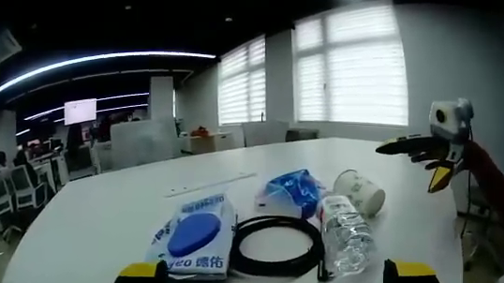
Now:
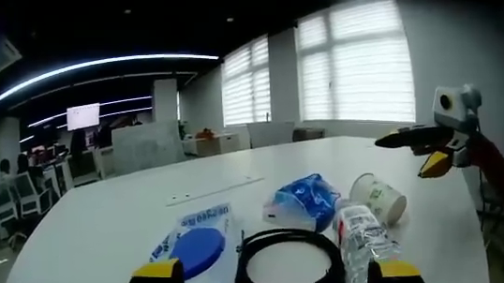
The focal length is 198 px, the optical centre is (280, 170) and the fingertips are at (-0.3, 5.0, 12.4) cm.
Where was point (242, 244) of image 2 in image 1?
[235, 226]
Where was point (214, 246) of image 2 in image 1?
[211, 227]
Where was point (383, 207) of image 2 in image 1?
[363, 199]
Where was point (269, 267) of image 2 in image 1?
[259, 245]
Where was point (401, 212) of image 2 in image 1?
[380, 204]
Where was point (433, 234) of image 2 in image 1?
[409, 225]
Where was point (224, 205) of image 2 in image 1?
[219, 195]
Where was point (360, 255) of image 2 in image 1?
[337, 235]
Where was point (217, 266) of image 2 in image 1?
[214, 243]
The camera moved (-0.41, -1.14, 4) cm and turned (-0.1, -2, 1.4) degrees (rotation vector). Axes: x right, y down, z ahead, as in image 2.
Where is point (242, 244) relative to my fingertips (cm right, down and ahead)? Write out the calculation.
In image 1: (235, 226)
Lens distortion: too large to triangulate
Depth by eye ≈ 21.5 cm
Right of the camera ≈ -4.5 cm
Down from the camera ≈ 8.5 cm
Offset = (right, down, depth) − fingertips = (-4.5, 8.5, 21.5) − (-0.3, 5.0, 12.4) = (-4.2, 3.5, 9.1) cm
Would the fingertips close on that exact spot? no
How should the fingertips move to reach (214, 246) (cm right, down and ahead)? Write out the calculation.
In image 1: (211, 227)
Lens distortion: too large to triangulate
Depth by eye ≈ 20.8 cm
Right of the camera ≈ -7.7 cm
Down from the camera ≈ 8.8 cm
Offset = (right, down, depth) − fingertips = (-7.7, 8.8, 20.8) − (-0.3, 5.0, 12.4) = (-7.4, 3.8, 8.4) cm
Would the fingertips close on that exact spot? no
